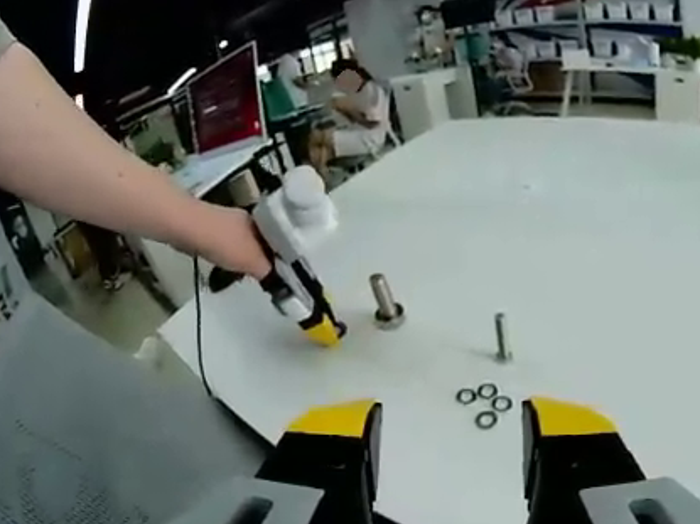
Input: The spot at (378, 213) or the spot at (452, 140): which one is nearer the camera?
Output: spot at (378, 213)
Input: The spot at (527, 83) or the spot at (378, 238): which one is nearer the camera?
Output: spot at (378, 238)
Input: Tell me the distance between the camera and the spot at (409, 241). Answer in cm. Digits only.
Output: 57.3
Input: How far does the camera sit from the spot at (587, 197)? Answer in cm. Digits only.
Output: 50.4
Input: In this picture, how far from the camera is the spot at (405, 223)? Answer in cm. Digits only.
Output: 63.1
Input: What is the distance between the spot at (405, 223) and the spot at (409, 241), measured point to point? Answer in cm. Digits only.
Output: 6.8
